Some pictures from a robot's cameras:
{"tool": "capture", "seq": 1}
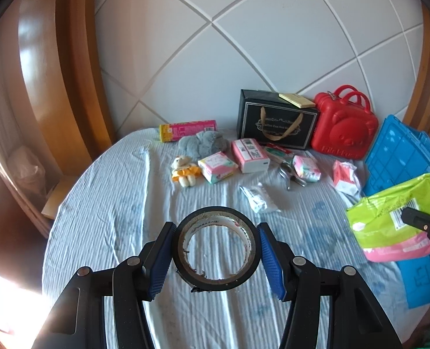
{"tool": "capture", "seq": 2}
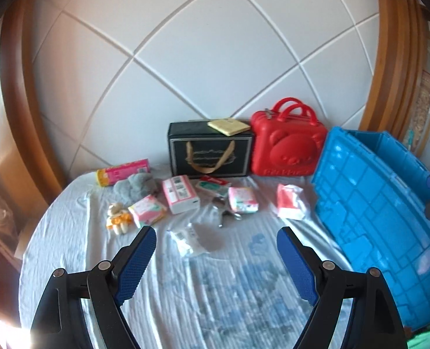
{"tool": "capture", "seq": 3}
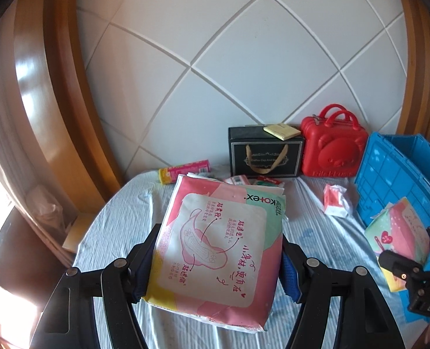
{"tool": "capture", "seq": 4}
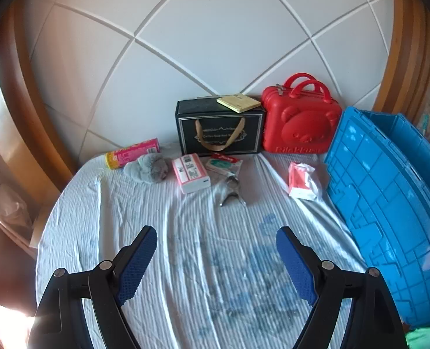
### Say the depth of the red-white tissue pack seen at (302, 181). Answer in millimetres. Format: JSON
{"estimate_mm": 490}

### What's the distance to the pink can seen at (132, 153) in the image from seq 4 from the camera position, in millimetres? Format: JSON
{"estimate_mm": 596}

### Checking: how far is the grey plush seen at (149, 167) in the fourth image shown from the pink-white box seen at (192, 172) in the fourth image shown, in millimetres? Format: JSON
{"estimate_mm": 134}

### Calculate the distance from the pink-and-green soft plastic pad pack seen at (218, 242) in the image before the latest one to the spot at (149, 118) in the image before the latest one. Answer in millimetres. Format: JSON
{"estimate_mm": 730}

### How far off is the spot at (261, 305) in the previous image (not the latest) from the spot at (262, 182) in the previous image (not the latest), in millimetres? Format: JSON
{"estimate_mm": 618}

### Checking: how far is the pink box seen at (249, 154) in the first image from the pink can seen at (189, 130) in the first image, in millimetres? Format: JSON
{"estimate_mm": 242}

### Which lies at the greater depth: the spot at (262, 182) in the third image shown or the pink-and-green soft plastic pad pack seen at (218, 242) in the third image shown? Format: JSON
{"estimate": "spot at (262, 182) in the third image shown"}

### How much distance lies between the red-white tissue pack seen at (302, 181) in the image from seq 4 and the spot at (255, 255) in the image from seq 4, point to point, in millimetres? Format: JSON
{"estimate_mm": 255}

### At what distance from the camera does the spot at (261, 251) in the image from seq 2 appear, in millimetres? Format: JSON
{"estimate_mm": 442}

